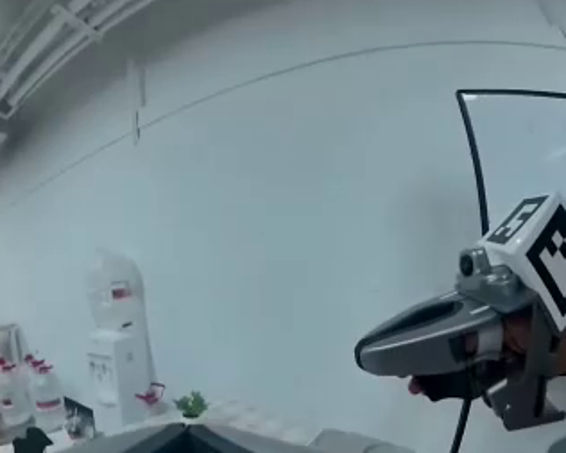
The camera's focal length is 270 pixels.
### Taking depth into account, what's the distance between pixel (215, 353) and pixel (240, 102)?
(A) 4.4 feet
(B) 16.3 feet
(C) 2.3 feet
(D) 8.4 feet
(A)

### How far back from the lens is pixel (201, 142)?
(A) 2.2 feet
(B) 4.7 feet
(B)

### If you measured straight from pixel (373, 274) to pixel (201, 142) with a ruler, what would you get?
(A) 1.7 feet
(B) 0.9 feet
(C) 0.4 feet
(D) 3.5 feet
(D)

